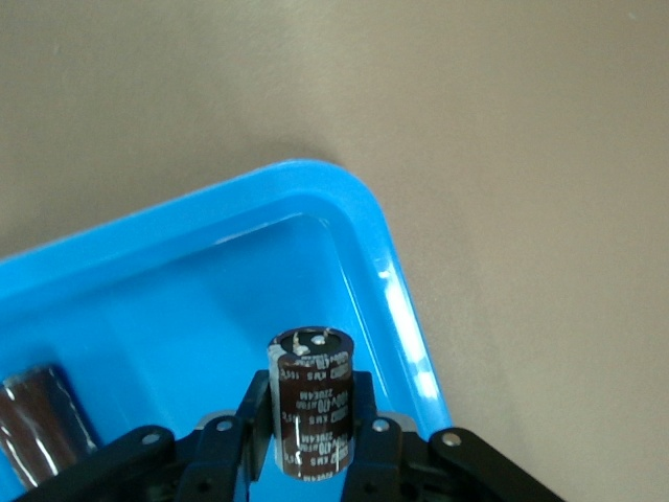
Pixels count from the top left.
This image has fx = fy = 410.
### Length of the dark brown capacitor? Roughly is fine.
Looks like 5 cm.

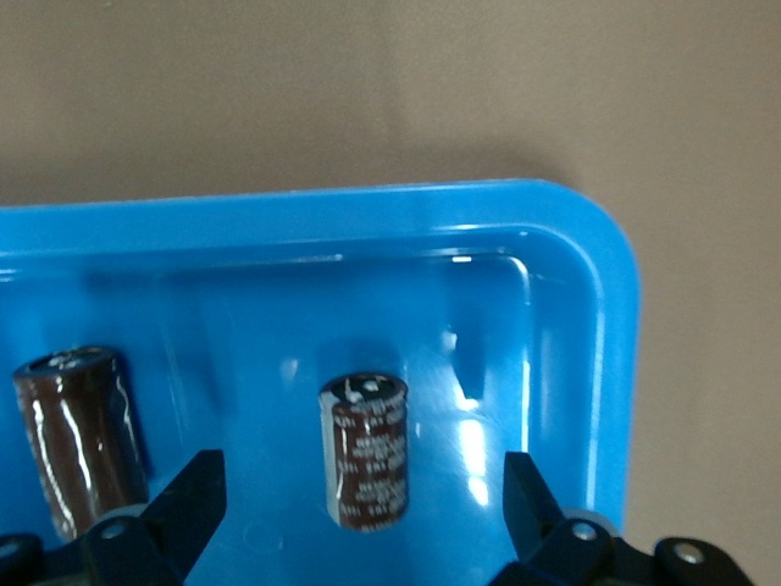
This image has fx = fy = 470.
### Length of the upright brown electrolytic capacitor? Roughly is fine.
Looks like 5 cm.

